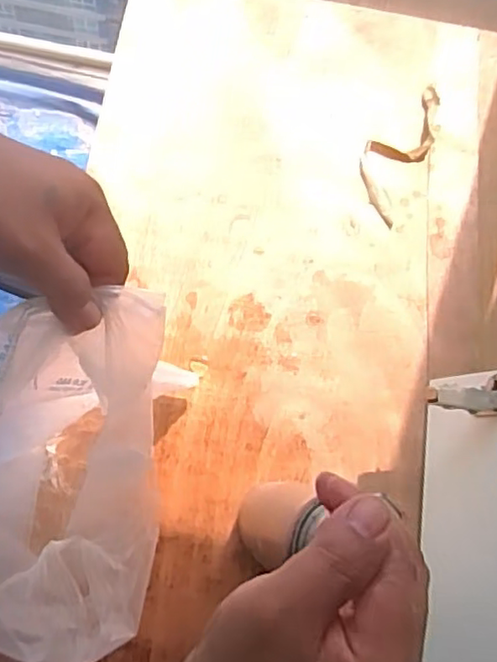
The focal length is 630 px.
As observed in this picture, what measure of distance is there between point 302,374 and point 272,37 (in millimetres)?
429

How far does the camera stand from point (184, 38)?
76.9 centimetres

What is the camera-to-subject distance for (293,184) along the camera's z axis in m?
0.725

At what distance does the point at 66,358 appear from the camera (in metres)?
0.419

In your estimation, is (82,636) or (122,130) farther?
(122,130)

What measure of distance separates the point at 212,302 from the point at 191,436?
14.0 cm

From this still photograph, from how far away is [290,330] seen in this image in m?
0.687

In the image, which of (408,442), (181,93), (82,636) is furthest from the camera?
(181,93)

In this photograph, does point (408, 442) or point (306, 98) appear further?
point (306, 98)

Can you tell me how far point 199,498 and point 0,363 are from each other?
1.124 ft

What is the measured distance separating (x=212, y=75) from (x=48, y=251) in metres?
0.551

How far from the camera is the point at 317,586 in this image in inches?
10.23

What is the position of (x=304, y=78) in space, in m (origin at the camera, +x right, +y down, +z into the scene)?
(0.071, -0.317, 0.768)

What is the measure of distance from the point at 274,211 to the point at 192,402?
232 millimetres

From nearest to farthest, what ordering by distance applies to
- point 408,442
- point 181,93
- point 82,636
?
point 82,636 → point 408,442 → point 181,93

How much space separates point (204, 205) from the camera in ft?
2.352

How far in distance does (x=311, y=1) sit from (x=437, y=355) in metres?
0.479

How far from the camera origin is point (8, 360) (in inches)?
13.15

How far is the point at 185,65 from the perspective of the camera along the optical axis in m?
0.764

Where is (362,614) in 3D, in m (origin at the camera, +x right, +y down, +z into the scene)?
(0.043, 0.107, 0.267)

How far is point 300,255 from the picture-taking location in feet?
2.310

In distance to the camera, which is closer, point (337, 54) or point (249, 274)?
point (249, 274)

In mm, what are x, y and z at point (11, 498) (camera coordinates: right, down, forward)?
(-199, 139, 542)
